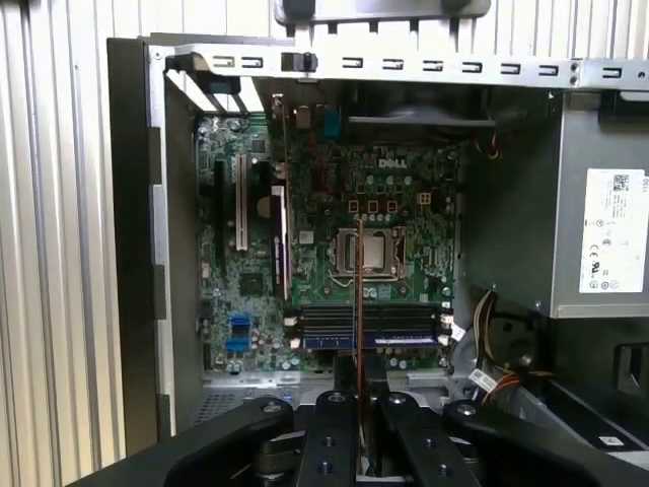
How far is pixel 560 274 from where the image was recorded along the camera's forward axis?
0.25 meters

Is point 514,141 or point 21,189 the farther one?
point 21,189

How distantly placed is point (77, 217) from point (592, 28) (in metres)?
0.53

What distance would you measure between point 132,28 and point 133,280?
26.9cm

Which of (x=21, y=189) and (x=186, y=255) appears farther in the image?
(x=21, y=189)

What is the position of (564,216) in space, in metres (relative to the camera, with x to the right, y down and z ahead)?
(0.149, -0.019, 0.247)

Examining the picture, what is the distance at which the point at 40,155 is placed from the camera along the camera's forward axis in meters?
0.37

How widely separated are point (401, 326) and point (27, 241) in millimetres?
367

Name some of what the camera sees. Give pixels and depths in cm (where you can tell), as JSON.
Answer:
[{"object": "ram", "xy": [360, 294]}, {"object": "processor socket", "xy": [377, 253], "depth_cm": 38.3}]

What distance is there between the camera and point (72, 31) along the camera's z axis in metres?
0.36

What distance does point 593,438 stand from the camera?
0.28 meters

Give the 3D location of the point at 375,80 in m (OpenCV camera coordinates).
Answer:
(0.028, -0.091, 0.218)

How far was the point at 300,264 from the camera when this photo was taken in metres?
0.38

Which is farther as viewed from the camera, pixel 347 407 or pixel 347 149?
pixel 347 149

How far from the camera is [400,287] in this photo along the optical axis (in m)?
0.39

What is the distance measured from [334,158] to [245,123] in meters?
0.09

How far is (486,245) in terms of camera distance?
34.6cm

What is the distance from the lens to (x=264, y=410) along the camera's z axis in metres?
0.11
